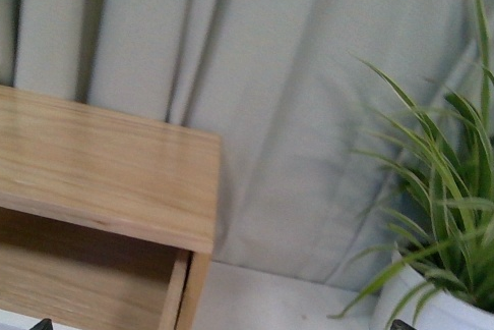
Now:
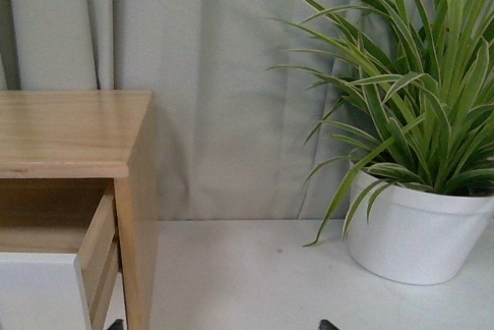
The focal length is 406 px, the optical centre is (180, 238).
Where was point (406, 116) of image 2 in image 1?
[465, 223]
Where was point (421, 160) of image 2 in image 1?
[468, 268]
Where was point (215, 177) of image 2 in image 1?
[256, 229]
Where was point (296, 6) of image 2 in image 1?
[380, 88]
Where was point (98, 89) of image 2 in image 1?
[166, 122]
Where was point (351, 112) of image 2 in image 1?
[406, 200]
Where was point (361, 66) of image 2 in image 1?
[435, 167]
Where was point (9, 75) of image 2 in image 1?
[79, 86]
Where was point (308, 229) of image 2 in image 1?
[334, 299]
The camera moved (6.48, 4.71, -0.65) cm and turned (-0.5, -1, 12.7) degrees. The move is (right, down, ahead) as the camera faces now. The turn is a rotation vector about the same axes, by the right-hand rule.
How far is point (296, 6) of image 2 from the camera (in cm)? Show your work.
Same point in image 1: (380, 88)
Lens distortion: small
With the camera's turn undone = (380, 88) rotated by (0.5, 1, -12.7) degrees = (351, 41)
Shift in x = 351 - 296 = 55 px
Pixels from centre = 351 - 180 = 171 px
Depth = (focal length * move right - pixels from centre * move ahead) / shift = (406 * 6.48 - 171 * (-0.65)) / 55 = (2630.88 - (-111.15)) / 55 = 2742.03 / 55 = 49.9 cm
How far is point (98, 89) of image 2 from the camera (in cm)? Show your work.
Same point in image 1: (166, 122)
Lens distortion: small
With the camera's turn undone = (166, 122) rotated by (0.5, 1, -12.7) degrees = (147, 123)
Shift in x = 147 - 98 = 49 px
Pixels from centre = 147 - 180 = -33 px
Depth = (focal length * move right - pixels from centre * move ahead) / shift = (406 * 6.48 - (-33) * (-0.65)) / 49 = (2630.88 - 21.45) / 49 = 2609.43 / 49 = 53.3 cm
